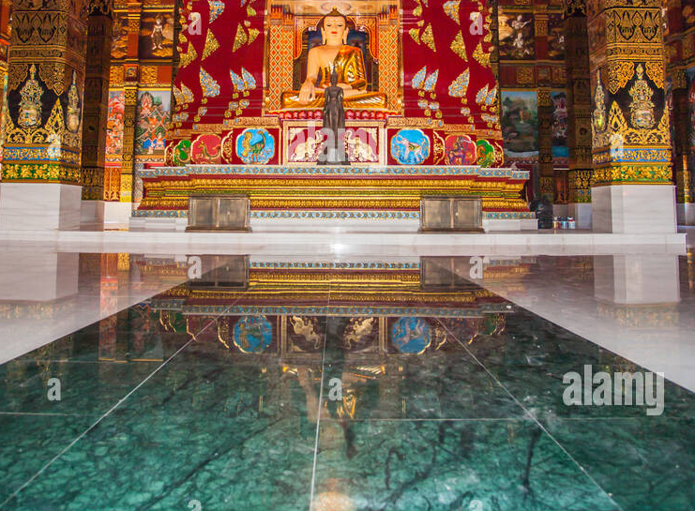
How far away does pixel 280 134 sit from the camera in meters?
11.9

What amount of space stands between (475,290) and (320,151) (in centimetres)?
820

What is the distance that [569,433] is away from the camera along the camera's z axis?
1397 millimetres

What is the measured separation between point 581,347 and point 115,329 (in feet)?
6.53

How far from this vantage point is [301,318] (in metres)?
2.72

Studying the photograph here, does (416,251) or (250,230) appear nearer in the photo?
(416,251)

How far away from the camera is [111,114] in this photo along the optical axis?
782 inches

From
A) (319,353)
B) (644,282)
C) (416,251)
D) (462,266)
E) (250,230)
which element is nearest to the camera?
(319,353)

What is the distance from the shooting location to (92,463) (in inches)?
47.1

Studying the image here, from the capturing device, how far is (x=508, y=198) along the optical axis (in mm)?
10030

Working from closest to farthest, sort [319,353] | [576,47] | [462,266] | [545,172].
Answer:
1. [319,353]
2. [462,266]
3. [576,47]
4. [545,172]

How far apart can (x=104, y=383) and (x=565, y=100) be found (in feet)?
69.4

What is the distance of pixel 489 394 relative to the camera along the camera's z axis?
66.5 inches

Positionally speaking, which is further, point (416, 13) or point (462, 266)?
point (416, 13)

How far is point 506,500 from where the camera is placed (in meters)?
1.07

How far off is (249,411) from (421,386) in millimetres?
543

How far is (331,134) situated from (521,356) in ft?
27.4

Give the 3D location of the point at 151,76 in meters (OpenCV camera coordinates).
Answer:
(-7.58, -6.94, 19.86)

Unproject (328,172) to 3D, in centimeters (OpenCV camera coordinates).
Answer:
(-34, -146, 919)

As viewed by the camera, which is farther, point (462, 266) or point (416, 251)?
point (416, 251)

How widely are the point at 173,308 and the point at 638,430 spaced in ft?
7.53

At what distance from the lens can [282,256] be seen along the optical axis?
634cm

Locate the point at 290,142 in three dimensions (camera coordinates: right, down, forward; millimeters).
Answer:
(-1321, -2600, 11993)
